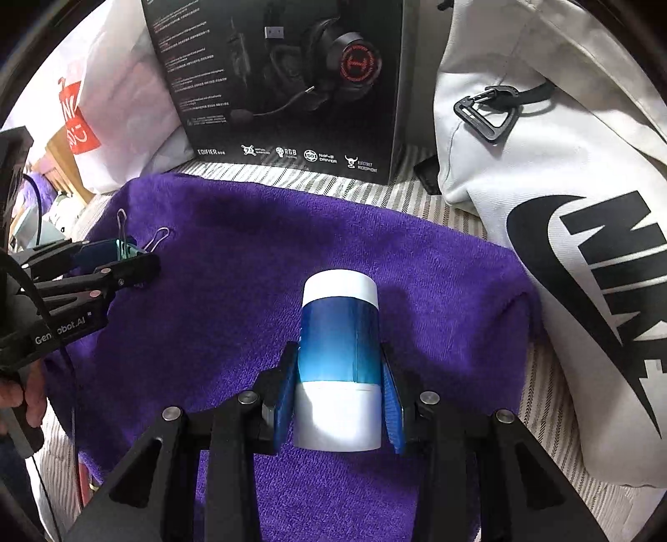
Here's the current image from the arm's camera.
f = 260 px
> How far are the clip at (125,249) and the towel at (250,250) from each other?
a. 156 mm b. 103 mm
b
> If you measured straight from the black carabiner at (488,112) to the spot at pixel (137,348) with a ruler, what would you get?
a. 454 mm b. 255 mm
b
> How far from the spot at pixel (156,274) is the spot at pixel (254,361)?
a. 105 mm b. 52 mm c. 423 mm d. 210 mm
a
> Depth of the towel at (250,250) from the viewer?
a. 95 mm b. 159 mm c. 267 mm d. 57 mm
b
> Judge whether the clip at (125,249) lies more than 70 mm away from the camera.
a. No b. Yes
b
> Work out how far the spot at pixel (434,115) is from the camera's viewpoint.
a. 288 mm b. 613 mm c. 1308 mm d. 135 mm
d
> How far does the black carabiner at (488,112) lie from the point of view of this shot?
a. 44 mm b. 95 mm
b
